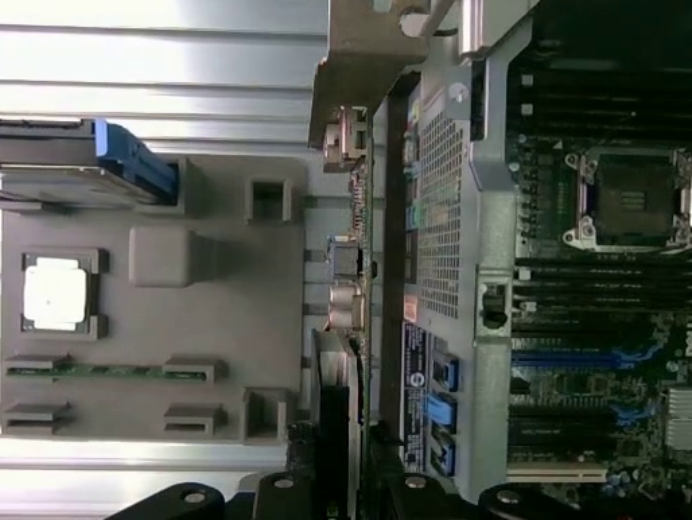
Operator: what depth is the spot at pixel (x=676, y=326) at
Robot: 39.8 cm.
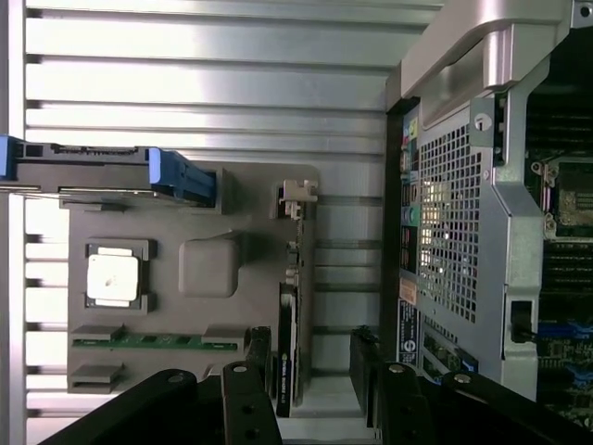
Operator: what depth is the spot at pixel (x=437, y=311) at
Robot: 24.2 cm.
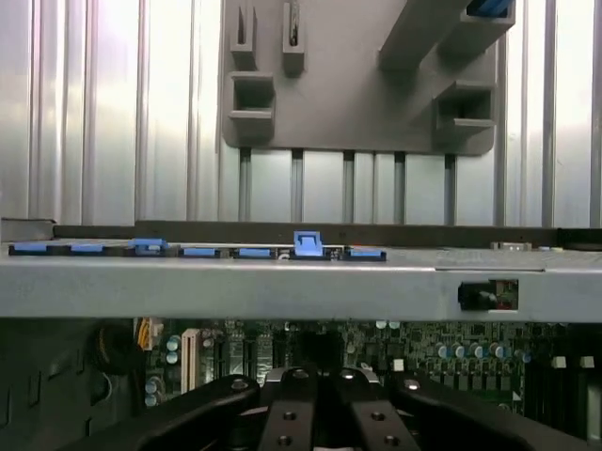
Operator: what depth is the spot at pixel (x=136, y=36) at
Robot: 27.7 cm.
